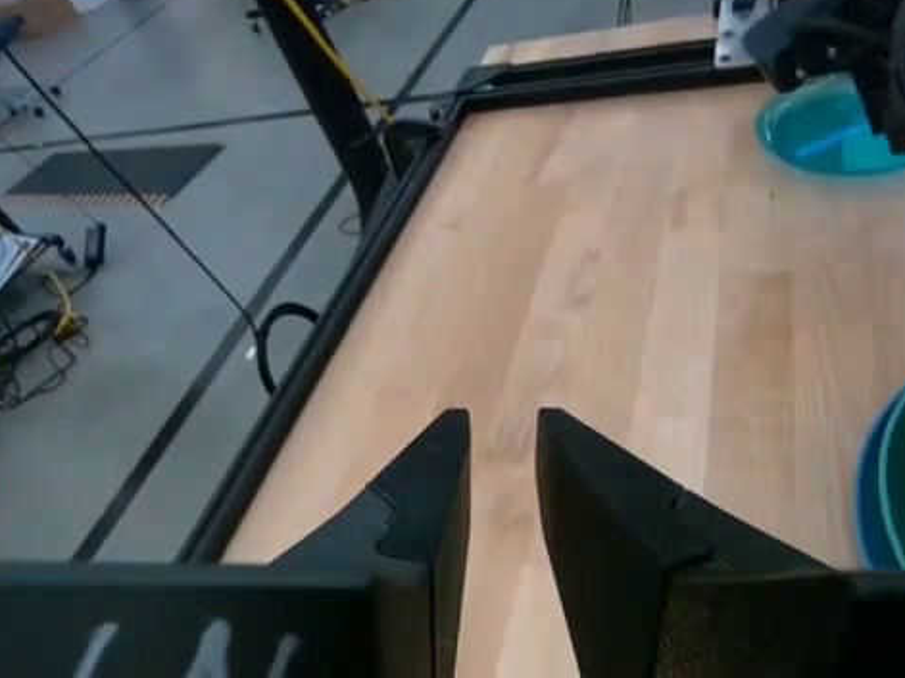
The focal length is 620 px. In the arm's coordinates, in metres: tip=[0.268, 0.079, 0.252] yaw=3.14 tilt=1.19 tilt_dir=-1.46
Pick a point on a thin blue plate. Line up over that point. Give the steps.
Thin blue plate: at (867, 469)
Where the gripper would land: below the image
Offset right in the image: about 0.151 m
Offset up in the image: about 0.122 m
Image right, in the arm's axes = (cos(yaw), sin(yaw)) = (cos(3.14), sin(3.14)) = (-1.000, 0.002)
Image up, in the arm's axes = (-sin(yaw), cos(yaw)) = (-0.002, -1.000)
Move = offset right * image right + offset up * image up = 0.151 * (-1.000, 0.002) + 0.122 * (-0.002, -1.000) = (-0.151, -0.122) m
Target = tip + move = (0.268, 0.079) + (-0.151, -0.122) = (0.117, -0.043) m
Distance to move = sqrt((-0.151)^2 + (-0.122)^2) = 0.194 m
Lined up to begin with (within 0.02 m)? 0.194 >= 0.02, so no
